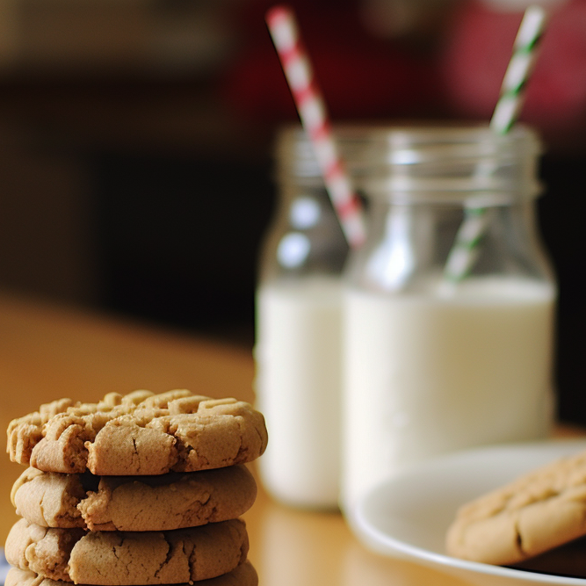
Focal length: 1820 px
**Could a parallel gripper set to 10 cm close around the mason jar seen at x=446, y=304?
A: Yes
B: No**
A

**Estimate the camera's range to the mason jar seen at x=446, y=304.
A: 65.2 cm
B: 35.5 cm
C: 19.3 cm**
A

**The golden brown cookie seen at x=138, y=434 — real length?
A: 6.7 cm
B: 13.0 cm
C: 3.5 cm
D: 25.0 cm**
A

